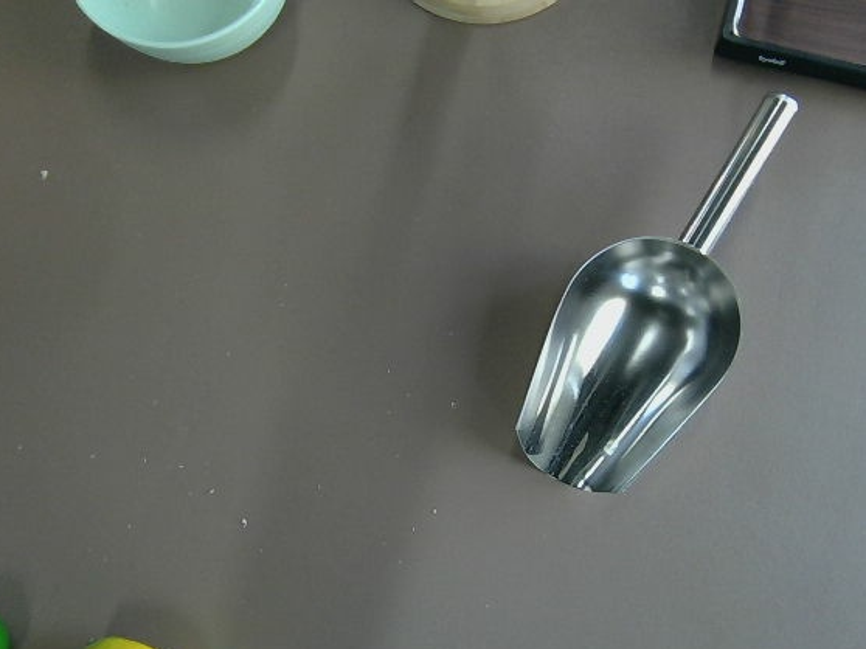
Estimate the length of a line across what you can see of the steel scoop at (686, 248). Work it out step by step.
Actual span ≈ 26.0 cm
Edge pixels: (569, 483), (757, 107)
Span in the image = √((757 - 569)² + (483 - 107)²) = 420 px
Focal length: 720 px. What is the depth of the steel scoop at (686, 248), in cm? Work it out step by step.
Depth = focal length × actual span / span in the image = 720 × 26.0 / 420 = 44.6 cm
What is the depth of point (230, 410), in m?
0.436
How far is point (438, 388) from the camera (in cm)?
43.3
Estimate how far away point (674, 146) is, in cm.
44.3
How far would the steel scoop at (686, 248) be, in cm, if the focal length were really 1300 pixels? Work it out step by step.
Depth = focal length × actual span / span in the image = 1300 × 26.0 / 420 = 80.5 cm
